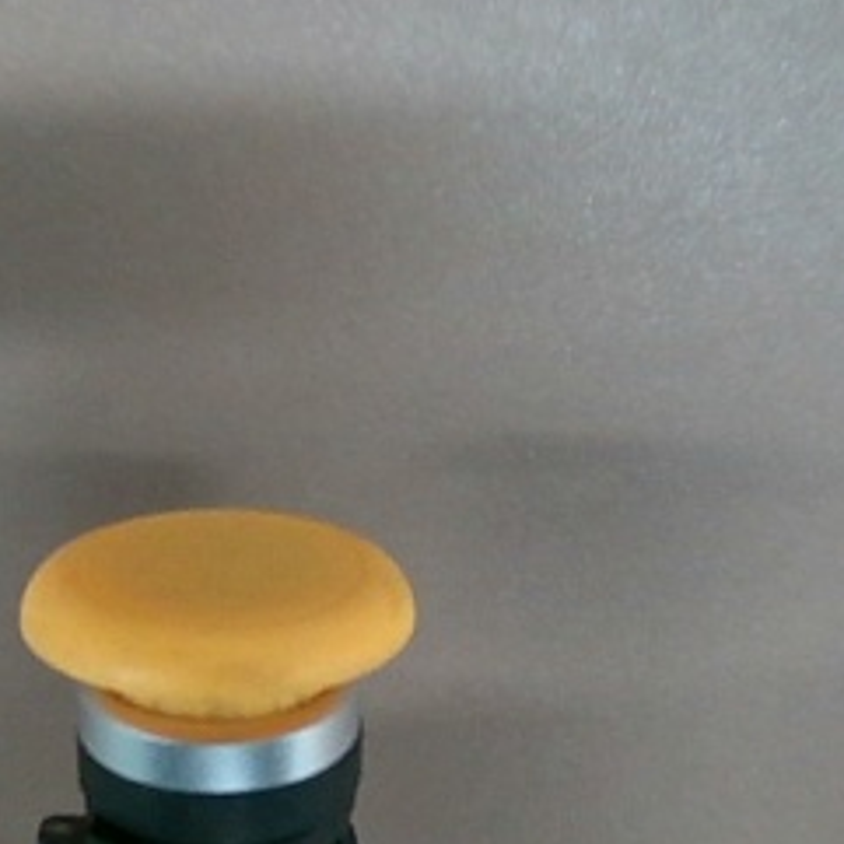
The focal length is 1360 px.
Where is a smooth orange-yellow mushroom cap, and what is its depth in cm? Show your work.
Position in the image: (180, 611)
Opposite edges: (22, 614), (414, 614)
Span in pixels = 414 - 22 = 392 px
Actual span ~ 3.9 cm
Depth = focal length * actual span / span in pixels = 1360 * 3.9 / 392 = 13.5 cm
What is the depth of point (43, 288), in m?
0.19
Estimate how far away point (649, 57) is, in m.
0.18
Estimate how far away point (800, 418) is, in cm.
19.5
